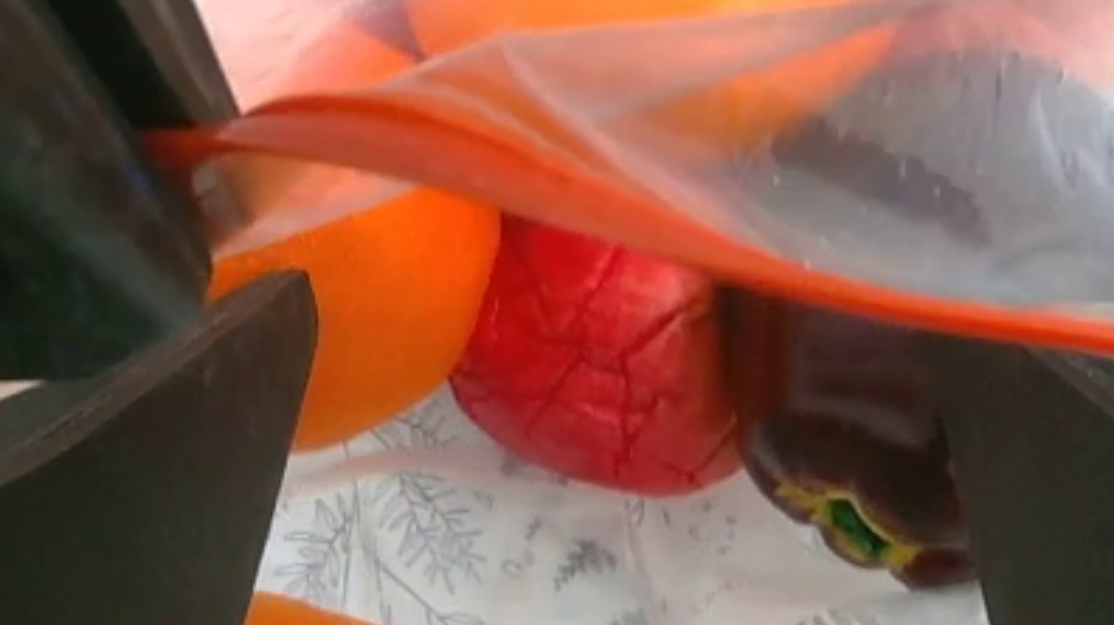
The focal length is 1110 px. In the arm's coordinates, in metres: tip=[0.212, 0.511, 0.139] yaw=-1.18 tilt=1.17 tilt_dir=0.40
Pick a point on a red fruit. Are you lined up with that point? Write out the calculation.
Red fruit: pixel (603, 353)
Where the gripper would land if lowered vertically: (624, 334)
Offset right in the picture: about -0.004 m
Offset up in the picture: about -0.003 m
Picture right, in the arm's axes = (cos(yaw), sin(yaw)) = (cos(-1.18), sin(-1.18)) = (0.381, -0.925)
Picture up, in the arm's axes = (-sin(yaw), cos(yaw)) = (0.925, 0.381)
Move = offset right * picture right + offset up * picture up = -0.004 * (0.381, -0.925) + (-0.003) * (0.925, 0.381) = (-0.004, 0.003) m
New position = tip + move = (0.212, 0.511) + (-0.004, 0.003) = (0.208, 0.514) m
Distance to move = sqrt((-0.004)^2 + 0.003^2) = 0.005 m
Lined up (within 0.02 m)? 0.005 < 0.02, so yes
